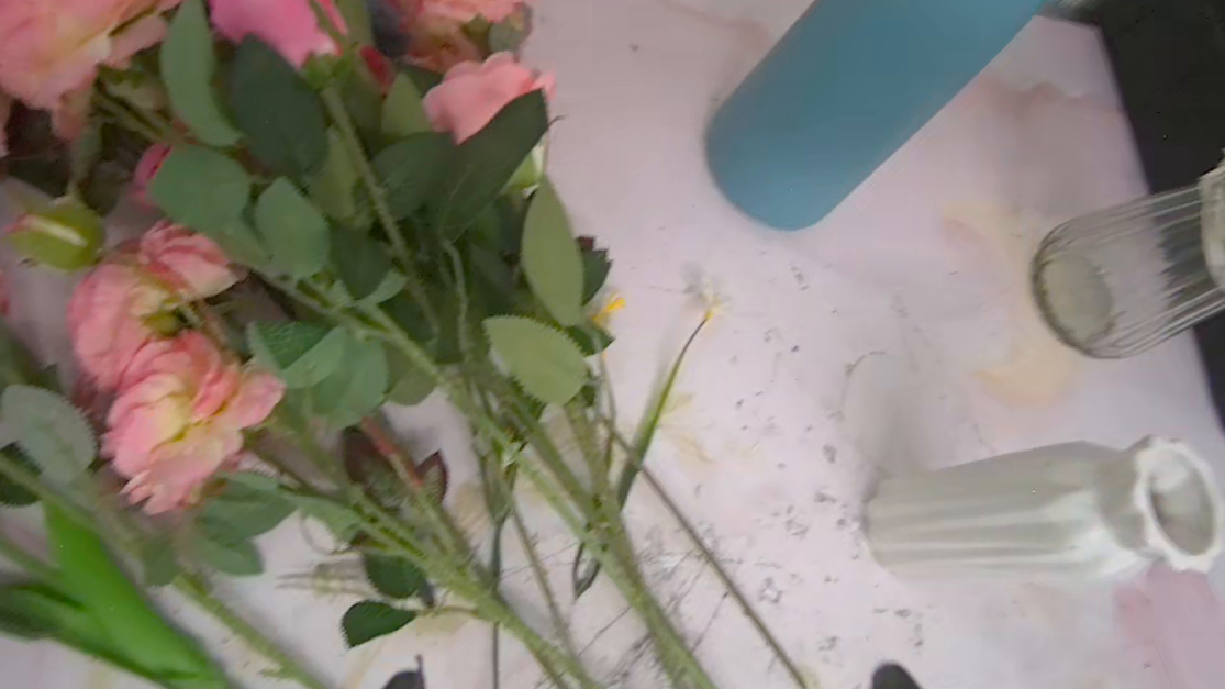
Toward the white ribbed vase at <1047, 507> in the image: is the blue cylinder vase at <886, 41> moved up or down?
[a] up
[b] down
[b] down
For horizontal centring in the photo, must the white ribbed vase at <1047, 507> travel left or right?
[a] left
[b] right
[a] left
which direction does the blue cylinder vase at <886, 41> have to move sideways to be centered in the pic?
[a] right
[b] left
[b] left
